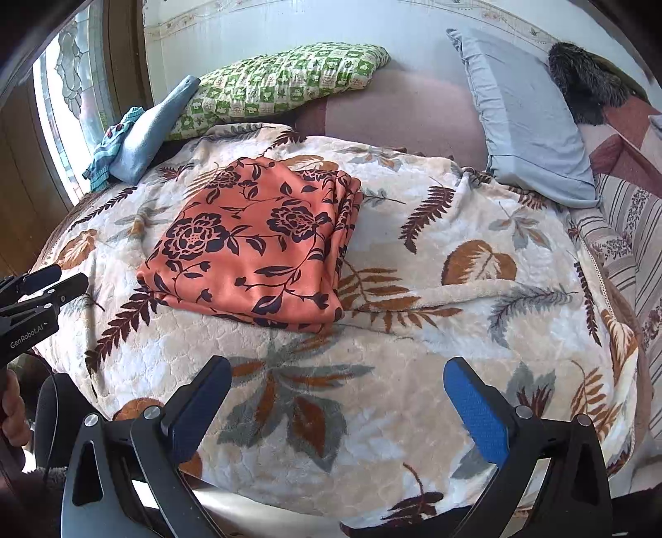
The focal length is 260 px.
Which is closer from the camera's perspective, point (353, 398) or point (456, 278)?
point (353, 398)

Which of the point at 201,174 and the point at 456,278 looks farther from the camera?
the point at 201,174

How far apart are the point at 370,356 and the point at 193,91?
0.73 meters

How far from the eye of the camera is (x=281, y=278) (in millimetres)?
231

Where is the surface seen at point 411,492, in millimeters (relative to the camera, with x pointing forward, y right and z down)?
(164, 69, 190)

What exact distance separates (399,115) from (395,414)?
0.64 m

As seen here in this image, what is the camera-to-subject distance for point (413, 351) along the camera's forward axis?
0.24m

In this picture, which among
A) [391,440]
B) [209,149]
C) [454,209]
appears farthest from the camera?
[209,149]

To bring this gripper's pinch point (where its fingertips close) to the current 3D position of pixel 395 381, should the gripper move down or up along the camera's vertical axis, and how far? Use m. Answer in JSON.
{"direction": "down", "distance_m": 0.056}

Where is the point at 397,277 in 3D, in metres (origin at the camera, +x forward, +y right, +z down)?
(0.312, 0.077, -0.007)

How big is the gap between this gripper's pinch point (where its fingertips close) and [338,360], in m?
0.11

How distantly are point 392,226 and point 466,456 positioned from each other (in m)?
0.32

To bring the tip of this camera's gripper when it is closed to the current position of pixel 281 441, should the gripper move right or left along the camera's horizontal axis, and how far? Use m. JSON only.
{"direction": "left", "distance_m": 0.048}

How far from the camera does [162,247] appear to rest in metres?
0.24

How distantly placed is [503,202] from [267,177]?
1.580ft

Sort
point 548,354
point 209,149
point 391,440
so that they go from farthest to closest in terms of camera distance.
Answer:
point 209,149 > point 548,354 > point 391,440

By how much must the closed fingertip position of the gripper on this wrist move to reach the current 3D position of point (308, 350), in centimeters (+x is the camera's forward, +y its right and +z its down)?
(11.0, -2.7, 2.9)

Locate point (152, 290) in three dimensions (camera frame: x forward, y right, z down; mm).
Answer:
(231, -205, 8)

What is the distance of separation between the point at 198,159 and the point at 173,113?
179 millimetres

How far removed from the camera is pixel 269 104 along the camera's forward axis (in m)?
0.49

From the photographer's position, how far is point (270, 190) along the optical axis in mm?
337

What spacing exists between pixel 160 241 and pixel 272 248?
143 millimetres

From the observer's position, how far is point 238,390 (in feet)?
0.69

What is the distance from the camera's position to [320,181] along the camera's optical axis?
338mm

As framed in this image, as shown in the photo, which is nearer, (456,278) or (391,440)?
(391,440)

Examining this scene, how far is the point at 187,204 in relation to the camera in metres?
0.29

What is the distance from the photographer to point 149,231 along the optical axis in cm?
33.6
